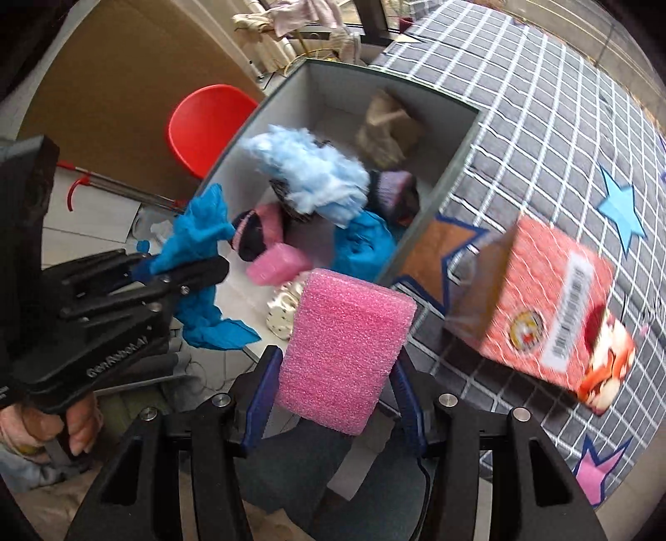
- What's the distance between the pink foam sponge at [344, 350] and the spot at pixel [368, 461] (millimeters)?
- ~886 mm
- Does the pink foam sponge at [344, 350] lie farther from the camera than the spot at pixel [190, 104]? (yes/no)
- No.
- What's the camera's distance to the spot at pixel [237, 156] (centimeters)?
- The spot at pixel [237, 156] sits about 23.8 cm away.
